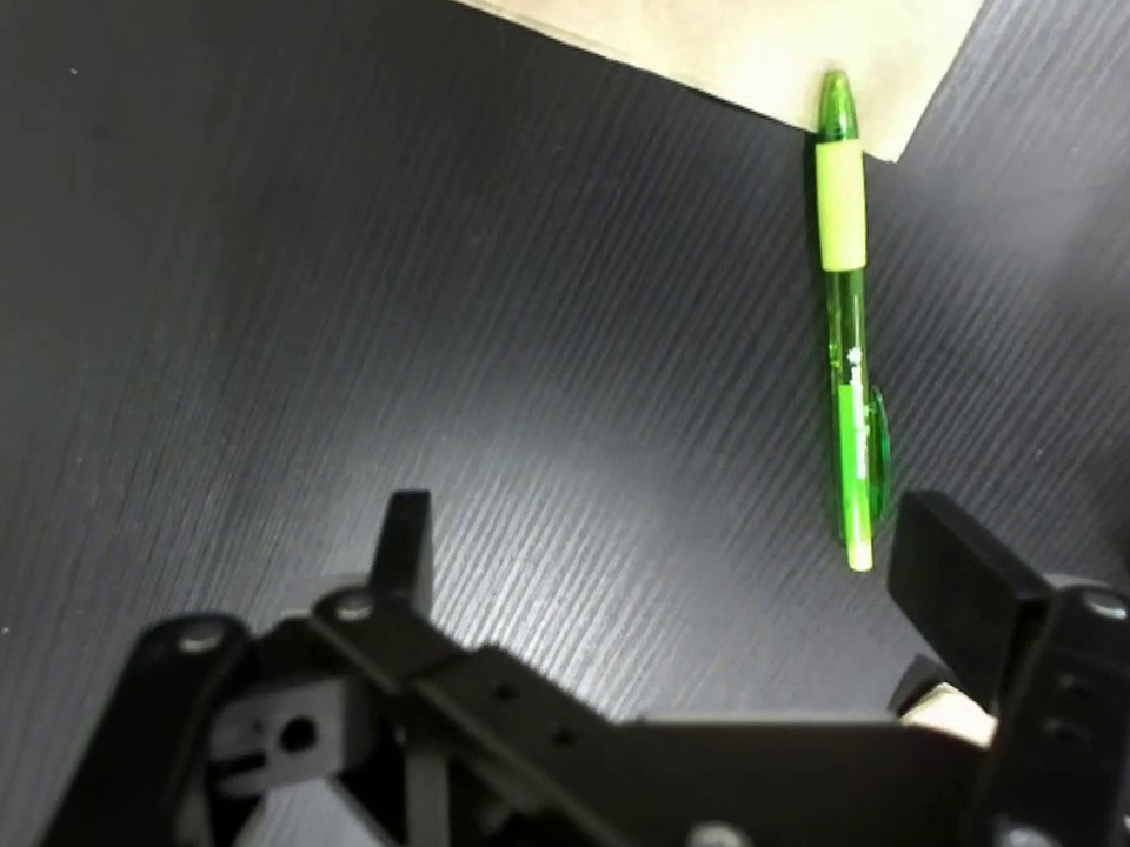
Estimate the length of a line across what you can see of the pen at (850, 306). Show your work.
Actual size ≈ 14.0 cm
Opposite edges: (833, 71), (870, 568)
Size in pixels = sqrt((870 - 833)^2 + (568 - 71)^2) = 498 px
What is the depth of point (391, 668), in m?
0.100
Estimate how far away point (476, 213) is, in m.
0.234
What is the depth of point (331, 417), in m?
0.259
